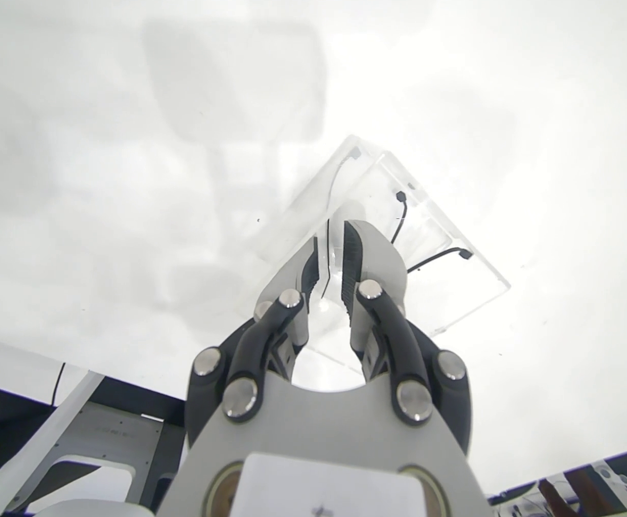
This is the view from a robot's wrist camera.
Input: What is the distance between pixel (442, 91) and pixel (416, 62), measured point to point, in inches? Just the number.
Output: 0.7
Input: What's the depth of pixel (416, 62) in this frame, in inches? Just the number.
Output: 3.4
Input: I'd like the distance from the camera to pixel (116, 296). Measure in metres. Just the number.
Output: 0.158
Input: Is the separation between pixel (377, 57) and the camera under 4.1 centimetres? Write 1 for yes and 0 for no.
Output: 0
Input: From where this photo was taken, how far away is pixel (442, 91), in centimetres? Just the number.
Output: 9.2
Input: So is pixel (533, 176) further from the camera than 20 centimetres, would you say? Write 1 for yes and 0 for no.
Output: 0
